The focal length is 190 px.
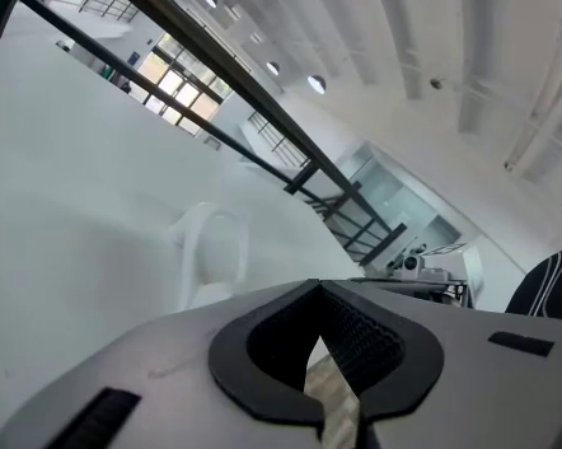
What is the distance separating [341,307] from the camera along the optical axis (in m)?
0.087

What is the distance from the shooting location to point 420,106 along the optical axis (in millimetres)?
2748

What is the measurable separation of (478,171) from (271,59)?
19.372ft

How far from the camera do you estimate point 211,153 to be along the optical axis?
541 mm

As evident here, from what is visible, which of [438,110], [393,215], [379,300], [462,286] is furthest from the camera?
[393,215]

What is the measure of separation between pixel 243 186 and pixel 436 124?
158.20 inches

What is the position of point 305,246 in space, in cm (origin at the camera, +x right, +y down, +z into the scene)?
(7.2, 6.5, 56.9)

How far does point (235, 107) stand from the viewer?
510.2cm

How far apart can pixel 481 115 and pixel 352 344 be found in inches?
148.89

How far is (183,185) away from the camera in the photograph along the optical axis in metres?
0.338

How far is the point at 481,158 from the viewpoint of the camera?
2.079 m

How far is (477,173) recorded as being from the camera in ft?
6.984

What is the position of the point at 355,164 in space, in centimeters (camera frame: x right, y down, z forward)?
(193.0, -153.7, 458.6)

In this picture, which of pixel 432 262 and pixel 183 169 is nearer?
pixel 432 262

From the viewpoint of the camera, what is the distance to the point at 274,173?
34.66 inches

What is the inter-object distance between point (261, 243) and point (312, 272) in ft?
0.515

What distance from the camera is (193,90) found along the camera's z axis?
14.523 feet

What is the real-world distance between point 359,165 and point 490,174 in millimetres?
3073

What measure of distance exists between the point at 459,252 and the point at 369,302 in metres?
0.176

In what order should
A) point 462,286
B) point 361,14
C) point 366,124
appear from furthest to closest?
1. point 366,124
2. point 361,14
3. point 462,286

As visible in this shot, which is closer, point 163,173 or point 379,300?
point 379,300

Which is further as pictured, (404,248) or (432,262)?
(404,248)

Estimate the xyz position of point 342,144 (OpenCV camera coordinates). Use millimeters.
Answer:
(1447, -1895, 4134)
